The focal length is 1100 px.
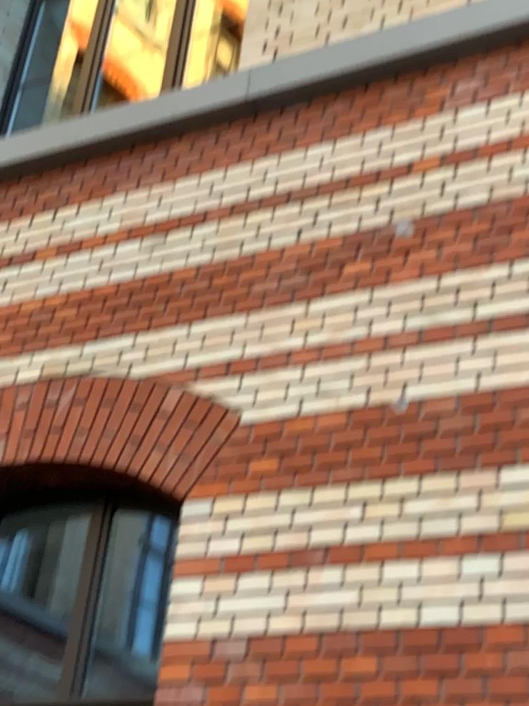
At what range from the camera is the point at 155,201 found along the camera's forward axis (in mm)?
4829

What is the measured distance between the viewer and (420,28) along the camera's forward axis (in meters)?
4.48

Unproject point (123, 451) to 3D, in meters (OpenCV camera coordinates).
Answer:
(-0.54, 0.38, 4.22)

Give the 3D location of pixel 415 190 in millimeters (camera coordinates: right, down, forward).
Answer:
(580, -622, 4188)

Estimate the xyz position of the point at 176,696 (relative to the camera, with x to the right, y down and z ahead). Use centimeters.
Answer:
(-28, 111, 358)

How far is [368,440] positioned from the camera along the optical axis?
3711 millimetres

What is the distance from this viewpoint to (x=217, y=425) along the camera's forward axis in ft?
13.3

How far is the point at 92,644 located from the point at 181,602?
0.63 metres

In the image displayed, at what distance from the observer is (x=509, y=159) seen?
406 cm

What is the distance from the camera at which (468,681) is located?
318cm

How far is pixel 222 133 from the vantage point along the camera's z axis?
483 cm

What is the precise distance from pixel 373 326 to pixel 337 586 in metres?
0.96

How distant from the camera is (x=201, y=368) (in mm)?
4209

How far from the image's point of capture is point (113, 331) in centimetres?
453
